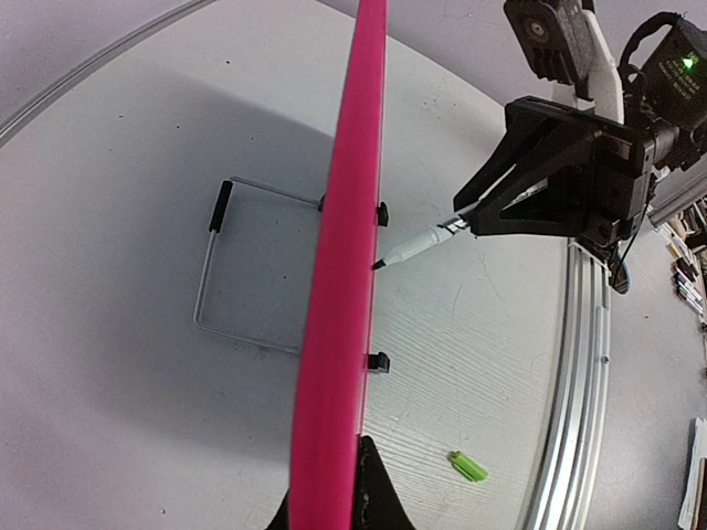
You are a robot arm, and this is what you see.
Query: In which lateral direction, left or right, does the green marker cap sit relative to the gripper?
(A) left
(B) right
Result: B
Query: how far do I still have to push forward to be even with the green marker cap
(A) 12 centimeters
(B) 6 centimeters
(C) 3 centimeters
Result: A
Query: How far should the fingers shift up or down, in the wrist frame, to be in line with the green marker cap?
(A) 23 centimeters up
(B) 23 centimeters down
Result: B
